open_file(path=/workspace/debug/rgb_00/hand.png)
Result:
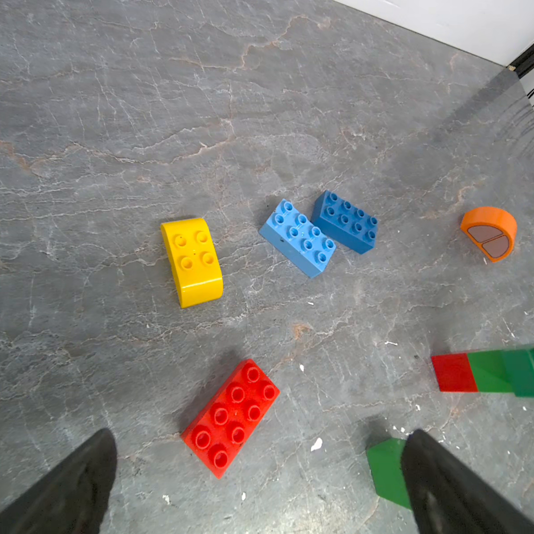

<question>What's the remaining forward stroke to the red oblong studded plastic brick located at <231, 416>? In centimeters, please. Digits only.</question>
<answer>7.1</answer>
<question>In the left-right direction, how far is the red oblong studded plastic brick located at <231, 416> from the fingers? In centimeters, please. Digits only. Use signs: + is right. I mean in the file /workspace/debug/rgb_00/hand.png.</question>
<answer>-2.0</answer>
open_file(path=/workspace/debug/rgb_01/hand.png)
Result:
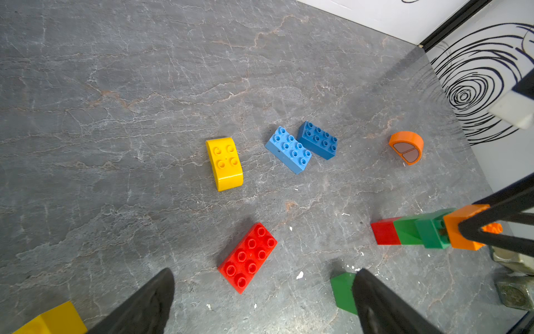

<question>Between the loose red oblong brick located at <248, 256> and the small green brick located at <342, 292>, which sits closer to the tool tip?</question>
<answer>loose red oblong brick</answer>
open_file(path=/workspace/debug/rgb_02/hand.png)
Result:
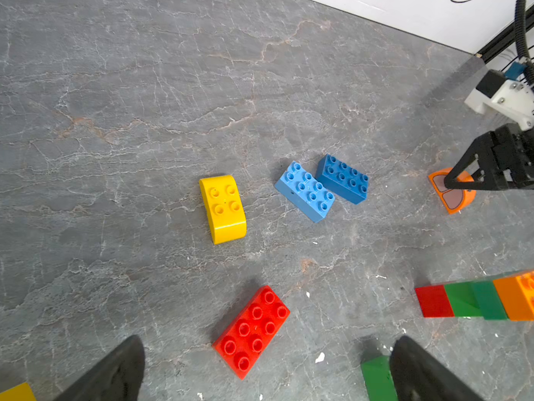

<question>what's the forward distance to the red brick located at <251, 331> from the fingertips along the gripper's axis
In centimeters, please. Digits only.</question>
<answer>8.2</answer>
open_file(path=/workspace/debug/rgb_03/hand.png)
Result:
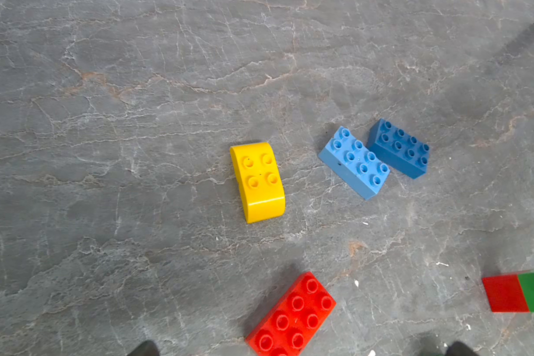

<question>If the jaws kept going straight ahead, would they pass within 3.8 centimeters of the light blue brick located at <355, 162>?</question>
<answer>Nope.</answer>
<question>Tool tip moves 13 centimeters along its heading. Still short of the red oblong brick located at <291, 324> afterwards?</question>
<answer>Nope.</answer>
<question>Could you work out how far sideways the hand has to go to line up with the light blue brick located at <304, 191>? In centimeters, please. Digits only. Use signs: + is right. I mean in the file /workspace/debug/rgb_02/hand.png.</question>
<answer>3.8</answer>
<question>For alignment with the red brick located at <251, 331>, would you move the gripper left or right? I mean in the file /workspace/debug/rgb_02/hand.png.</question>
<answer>left</answer>
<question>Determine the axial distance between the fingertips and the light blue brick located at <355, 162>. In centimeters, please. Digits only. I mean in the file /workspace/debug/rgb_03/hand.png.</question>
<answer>19.2</answer>
